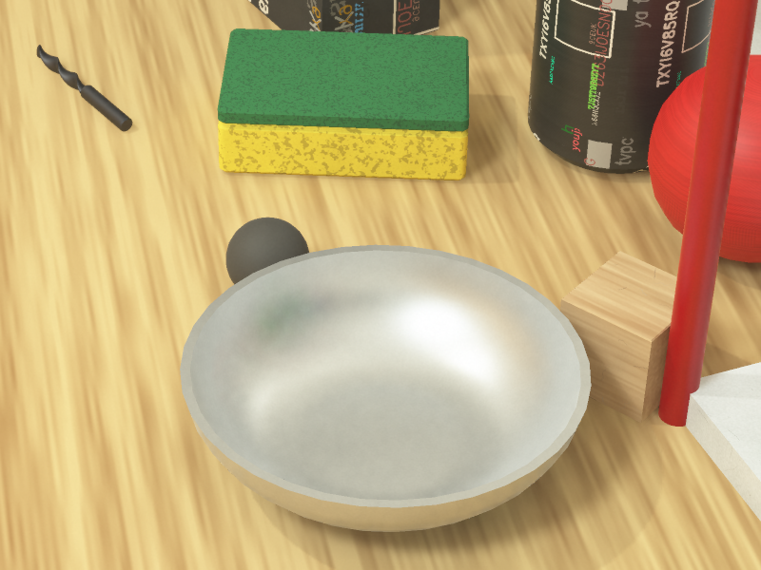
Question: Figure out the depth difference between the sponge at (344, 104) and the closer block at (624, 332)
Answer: 10.6 cm

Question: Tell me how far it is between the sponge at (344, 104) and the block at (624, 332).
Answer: 15.8 cm

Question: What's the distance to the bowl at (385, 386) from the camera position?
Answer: 65.9 cm

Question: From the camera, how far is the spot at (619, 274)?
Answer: 66.0 cm

